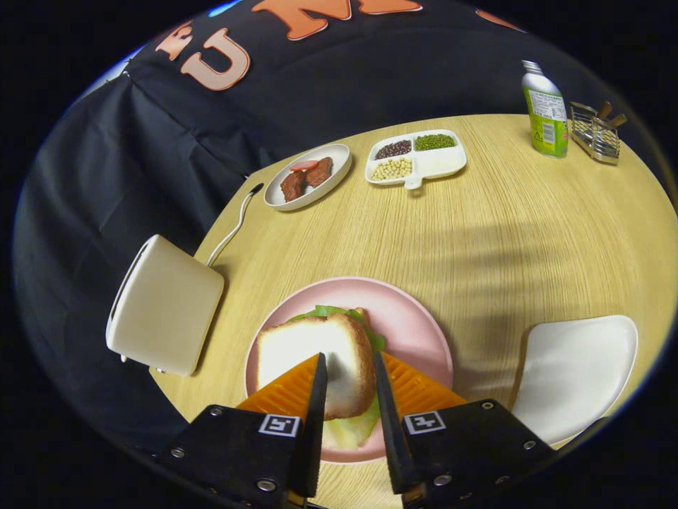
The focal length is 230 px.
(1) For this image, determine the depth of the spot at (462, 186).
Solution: 24.9 cm
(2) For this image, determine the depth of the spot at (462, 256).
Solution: 20.4 cm
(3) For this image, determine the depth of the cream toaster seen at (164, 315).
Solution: 25.9 cm
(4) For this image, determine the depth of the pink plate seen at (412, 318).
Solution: 17.0 cm
